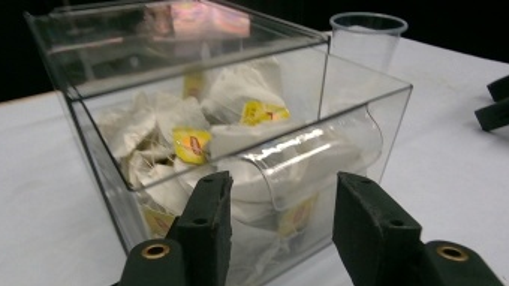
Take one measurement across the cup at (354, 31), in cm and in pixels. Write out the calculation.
Actual size ≈ 6.1 cm
Edges: (332, 23), (395, 47)
Apparent size = √((395 − 332)² + (47 − 23)²) = 67 px
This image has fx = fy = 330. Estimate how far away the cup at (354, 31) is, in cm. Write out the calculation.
Depth = focal length × actual size ÷ apparent size = 330 × 6.1 ÷ 67 = 30.0 cm
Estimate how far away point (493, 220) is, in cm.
23.5
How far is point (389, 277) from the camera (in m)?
0.070
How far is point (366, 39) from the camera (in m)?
0.289
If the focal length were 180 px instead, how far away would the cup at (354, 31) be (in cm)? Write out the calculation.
Depth = focal length × actual size ÷ apparent size = 180 × 6.1 ÷ 67 = 16.4 cm
